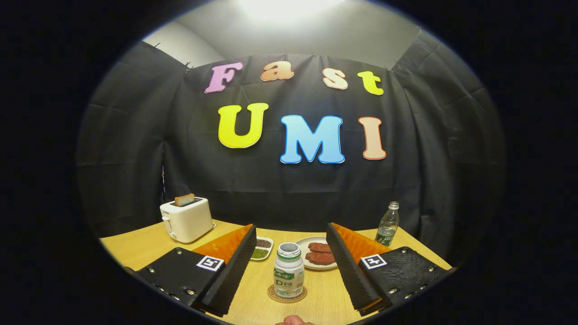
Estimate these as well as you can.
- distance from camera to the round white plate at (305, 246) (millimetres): 483
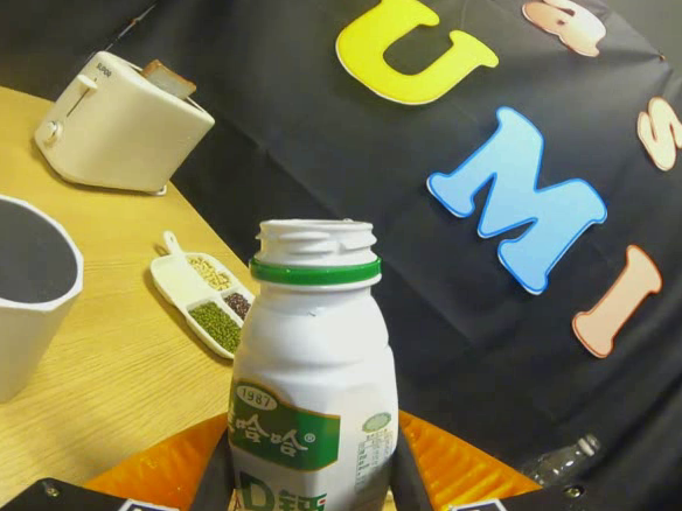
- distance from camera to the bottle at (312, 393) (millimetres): 93
